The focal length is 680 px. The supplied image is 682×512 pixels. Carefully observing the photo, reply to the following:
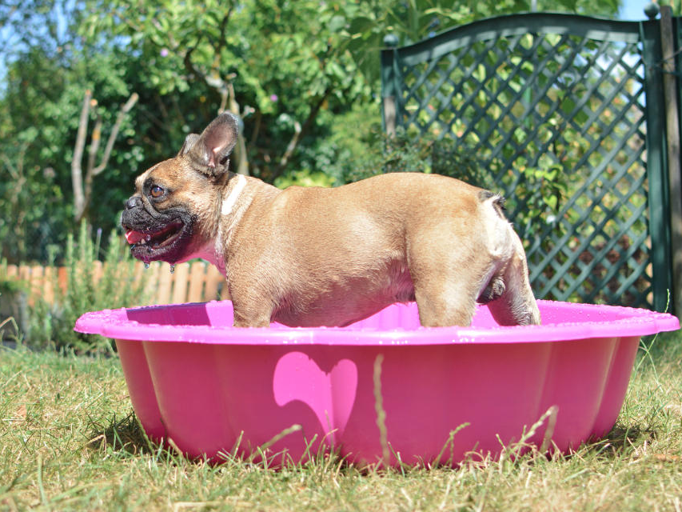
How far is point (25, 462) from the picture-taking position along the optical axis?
7.62 ft

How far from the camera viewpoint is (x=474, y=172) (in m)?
5.51

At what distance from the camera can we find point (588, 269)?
577 cm

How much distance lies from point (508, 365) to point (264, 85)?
9.87 m

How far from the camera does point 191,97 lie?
39.0ft

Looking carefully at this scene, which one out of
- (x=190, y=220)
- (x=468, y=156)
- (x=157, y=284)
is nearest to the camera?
(x=190, y=220)

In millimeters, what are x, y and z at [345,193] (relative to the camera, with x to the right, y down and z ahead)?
(19, -244, 2660)

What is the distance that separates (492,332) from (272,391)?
2.36 feet

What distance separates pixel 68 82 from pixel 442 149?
11955 mm

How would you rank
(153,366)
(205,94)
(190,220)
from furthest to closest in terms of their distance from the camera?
1. (205,94)
2. (190,220)
3. (153,366)

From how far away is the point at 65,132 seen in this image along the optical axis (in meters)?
12.9

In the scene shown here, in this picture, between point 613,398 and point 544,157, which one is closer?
point 613,398

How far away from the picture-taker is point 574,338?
82.7 inches

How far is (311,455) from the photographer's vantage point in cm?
222

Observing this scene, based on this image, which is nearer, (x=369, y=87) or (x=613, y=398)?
(x=613, y=398)

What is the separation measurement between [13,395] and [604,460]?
2.74 meters

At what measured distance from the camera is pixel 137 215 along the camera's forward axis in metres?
2.89

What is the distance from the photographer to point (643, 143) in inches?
233

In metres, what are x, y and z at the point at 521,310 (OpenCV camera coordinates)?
(0.75, 0.23, 2.84)

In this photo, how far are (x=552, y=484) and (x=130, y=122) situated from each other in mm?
11673

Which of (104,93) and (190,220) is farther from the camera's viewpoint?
(104,93)

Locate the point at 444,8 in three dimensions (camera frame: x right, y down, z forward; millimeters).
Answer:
(1113, -2652, 7336)

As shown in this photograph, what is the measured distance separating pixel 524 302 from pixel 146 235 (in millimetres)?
1628
